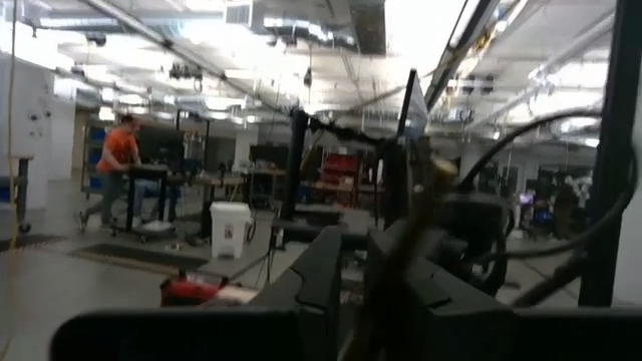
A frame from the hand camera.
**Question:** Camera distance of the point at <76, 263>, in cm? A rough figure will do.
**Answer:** 307 cm.

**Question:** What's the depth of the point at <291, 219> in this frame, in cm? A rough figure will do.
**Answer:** 113 cm.

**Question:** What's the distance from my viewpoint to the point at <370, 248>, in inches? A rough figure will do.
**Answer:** 4 in.

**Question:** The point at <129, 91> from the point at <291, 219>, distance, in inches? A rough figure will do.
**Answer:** 210 in.

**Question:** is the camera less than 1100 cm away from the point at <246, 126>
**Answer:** Yes.

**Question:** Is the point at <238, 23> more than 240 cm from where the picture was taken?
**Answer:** Yes.

